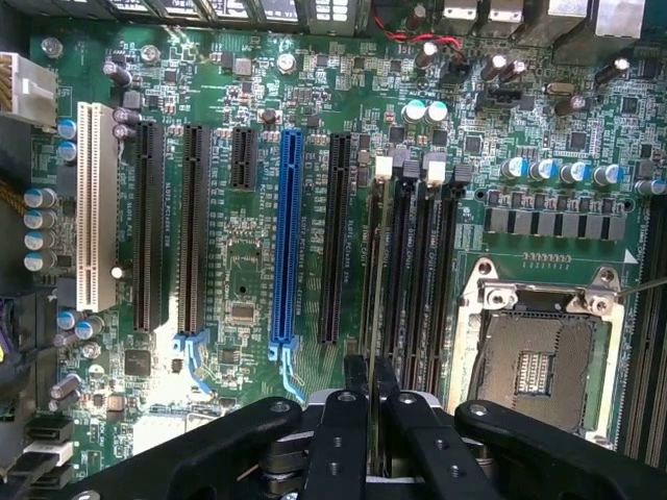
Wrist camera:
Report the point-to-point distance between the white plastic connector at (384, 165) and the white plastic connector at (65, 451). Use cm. Approximately 19.0 cm
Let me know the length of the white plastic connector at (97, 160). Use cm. Approximately 8.3 cm
